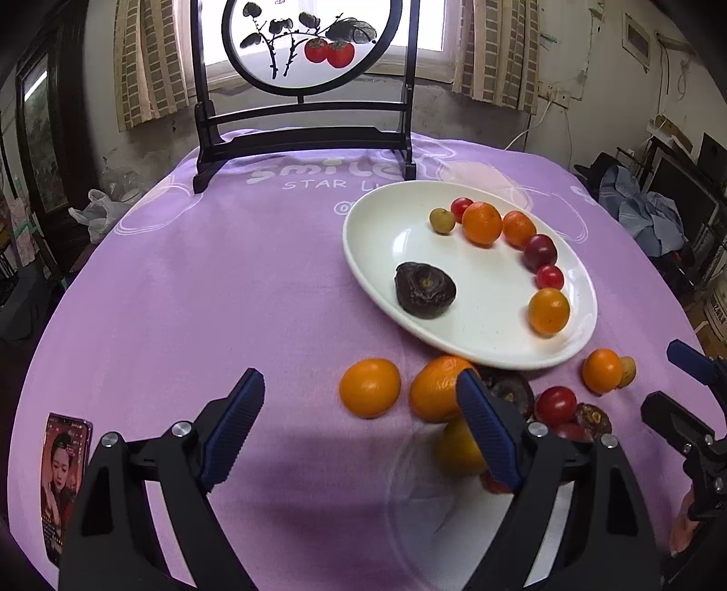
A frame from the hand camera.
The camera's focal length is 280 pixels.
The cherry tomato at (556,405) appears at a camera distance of 0.141 meters.
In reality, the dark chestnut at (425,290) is 0.045 meters wide.
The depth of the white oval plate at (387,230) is 0.276 meters.
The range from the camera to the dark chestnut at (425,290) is 0.196 meters.
